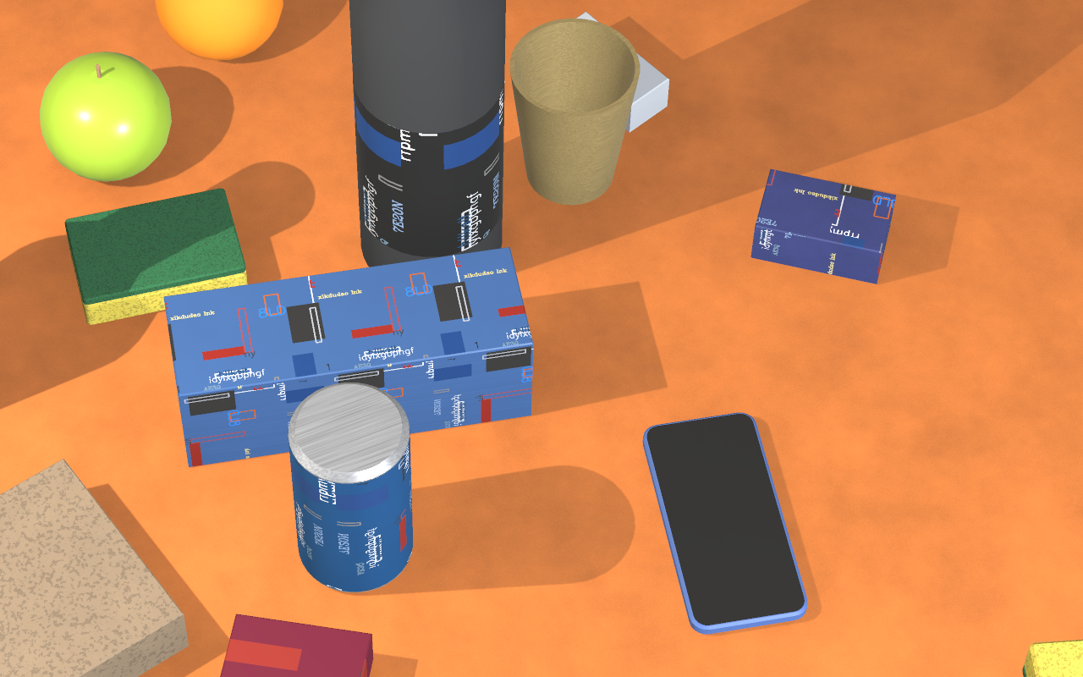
Measure how far the can at 352,486 and the box at 822,226 are from each other. Answer in cm. Number only.
38
I need the actual distance from pixel 688,630 to pixel 275,63, not the on-screen one. Answer in cm. Number only.
49
In terms of distance to the camera, which is greater: the can at 352,486 or the cup at 573,83?
cup
